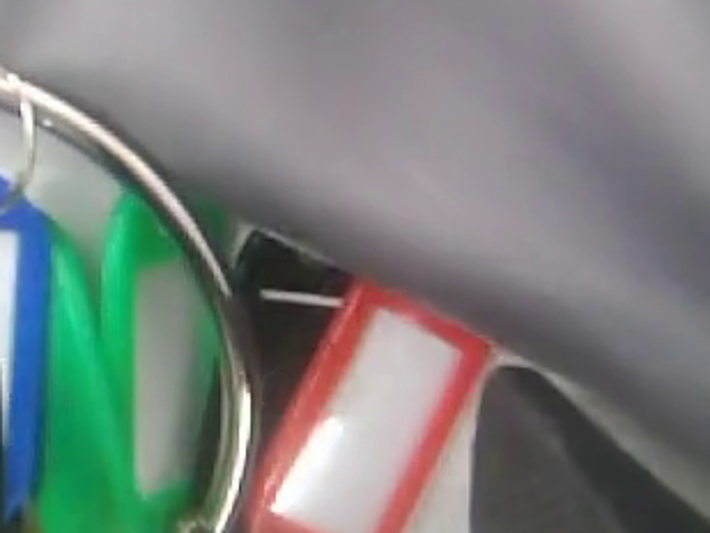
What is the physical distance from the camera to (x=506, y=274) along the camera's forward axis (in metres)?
0.128

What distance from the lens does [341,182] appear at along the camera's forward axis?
126mm

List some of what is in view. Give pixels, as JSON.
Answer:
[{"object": "metal ring", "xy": [242, 389]}]

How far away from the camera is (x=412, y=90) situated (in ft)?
0.423

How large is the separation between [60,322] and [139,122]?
0.99 inches

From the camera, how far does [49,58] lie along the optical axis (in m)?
0.124

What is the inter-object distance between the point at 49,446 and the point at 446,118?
60 mm

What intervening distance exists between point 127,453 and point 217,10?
52mm

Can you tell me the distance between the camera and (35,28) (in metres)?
0.124

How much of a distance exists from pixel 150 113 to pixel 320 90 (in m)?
0.019

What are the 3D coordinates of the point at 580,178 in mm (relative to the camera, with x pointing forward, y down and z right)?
(131, -10, 25)

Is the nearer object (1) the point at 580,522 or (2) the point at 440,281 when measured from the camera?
(1) the point at 580,522

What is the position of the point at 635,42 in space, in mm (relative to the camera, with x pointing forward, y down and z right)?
(128, -25, 31)

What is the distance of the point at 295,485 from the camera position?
0.468 feet

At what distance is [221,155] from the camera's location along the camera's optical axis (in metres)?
0.126

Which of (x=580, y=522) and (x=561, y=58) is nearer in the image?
(x=580, y=522)

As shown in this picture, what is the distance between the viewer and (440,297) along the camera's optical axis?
130 millimetres
